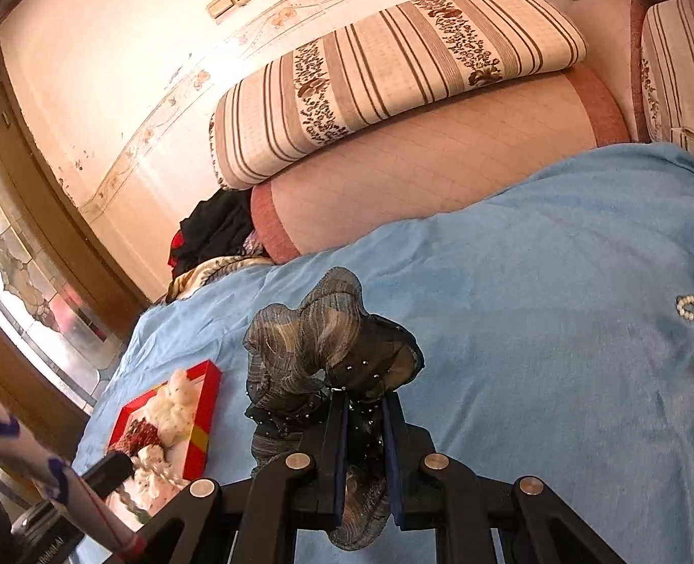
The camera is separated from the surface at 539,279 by 0.267 metres.
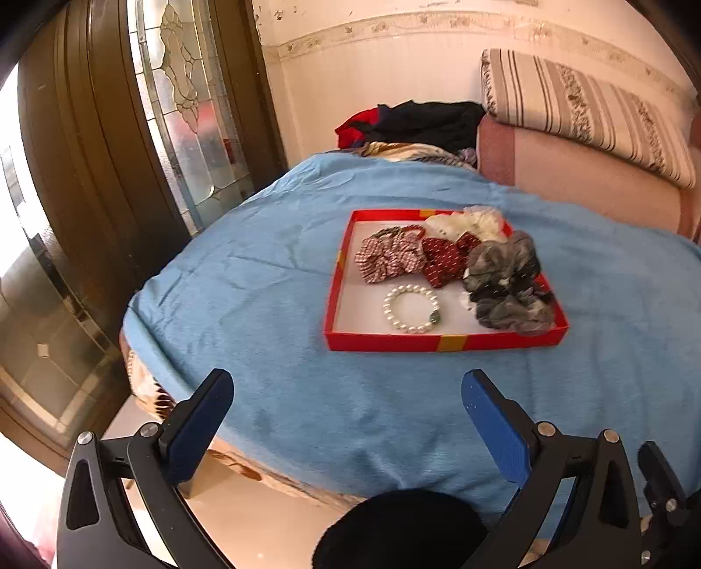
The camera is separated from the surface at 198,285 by 0.392 metres.
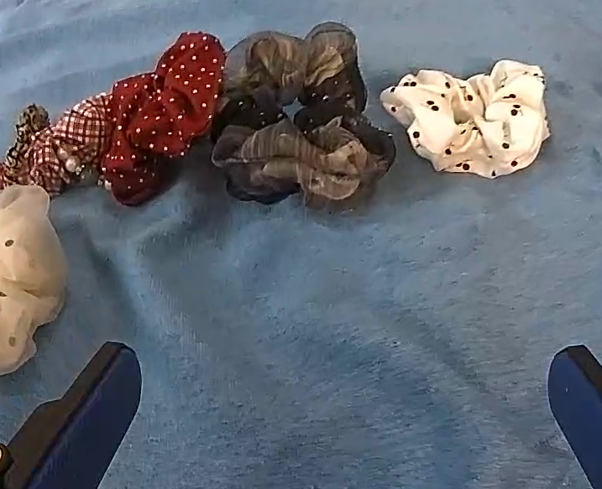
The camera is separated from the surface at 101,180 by 0.277 metres.
